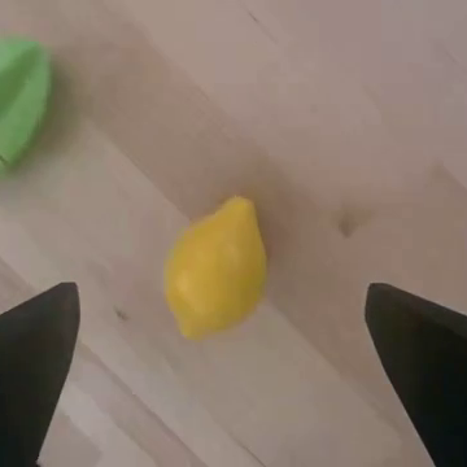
How far must the jaws travel forward to reach the level of the yellow lemon at column 215, row 263?
a: 0.055 meters
b: 0.034 meters
-> a
